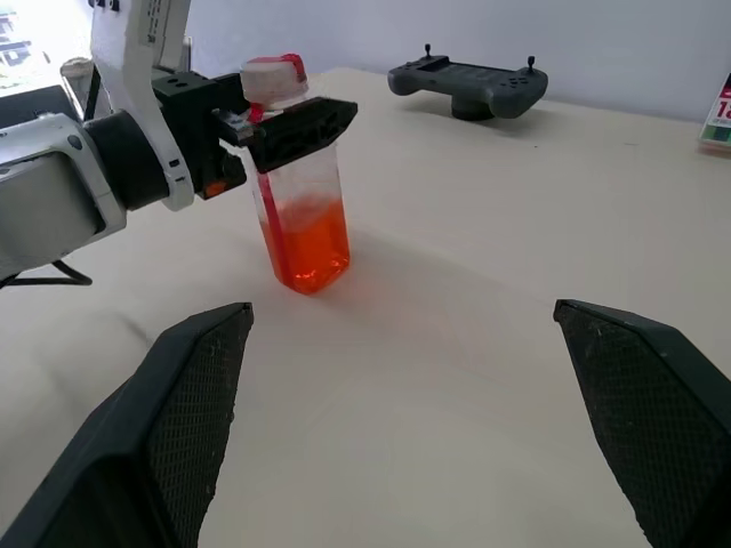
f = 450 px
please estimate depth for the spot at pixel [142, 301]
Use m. Around 0.356 m.
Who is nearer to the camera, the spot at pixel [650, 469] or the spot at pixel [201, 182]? The spot at pixel [650, 469].
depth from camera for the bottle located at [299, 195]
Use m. Around 0.303 m.
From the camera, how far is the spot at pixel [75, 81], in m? Around 1.067 m.
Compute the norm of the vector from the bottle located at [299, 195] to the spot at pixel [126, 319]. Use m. Around 0.168 m.
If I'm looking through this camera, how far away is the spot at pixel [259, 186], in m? Around 0.283 m.
